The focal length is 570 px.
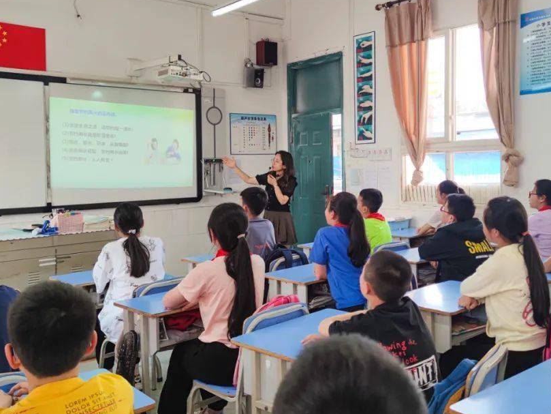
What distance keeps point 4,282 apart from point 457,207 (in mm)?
3625

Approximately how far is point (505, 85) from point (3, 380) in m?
4.75

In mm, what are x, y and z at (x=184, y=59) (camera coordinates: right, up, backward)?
(-1058, 1706, -6585)

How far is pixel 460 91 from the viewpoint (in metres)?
5.67

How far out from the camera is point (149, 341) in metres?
2.92

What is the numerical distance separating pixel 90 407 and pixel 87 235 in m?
4.12

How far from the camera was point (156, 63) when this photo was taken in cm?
596

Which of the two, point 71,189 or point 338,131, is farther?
point 338,131

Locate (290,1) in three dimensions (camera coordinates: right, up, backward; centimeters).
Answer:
(20, 270, -746)

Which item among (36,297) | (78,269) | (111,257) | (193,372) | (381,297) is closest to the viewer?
(36,297)

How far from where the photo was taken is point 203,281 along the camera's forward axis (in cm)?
266

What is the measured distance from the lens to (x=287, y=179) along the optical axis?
554cm

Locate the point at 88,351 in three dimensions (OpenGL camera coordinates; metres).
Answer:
(-0.47, -0.36, -1.41)

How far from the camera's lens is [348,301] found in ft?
11.1

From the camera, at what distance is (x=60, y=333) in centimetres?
132

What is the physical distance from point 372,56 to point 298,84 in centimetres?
133

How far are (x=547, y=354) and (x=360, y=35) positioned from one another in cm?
488

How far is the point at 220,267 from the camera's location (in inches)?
106

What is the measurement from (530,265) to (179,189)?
15.7 ft

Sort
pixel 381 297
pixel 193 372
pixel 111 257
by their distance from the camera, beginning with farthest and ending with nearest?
pixel 111 257 → pixel 193 372 → pixel 381 297

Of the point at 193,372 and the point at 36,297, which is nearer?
the point at 36,297

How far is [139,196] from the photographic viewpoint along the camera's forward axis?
6311 millimetres

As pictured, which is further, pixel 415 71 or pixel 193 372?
pixel 415 71
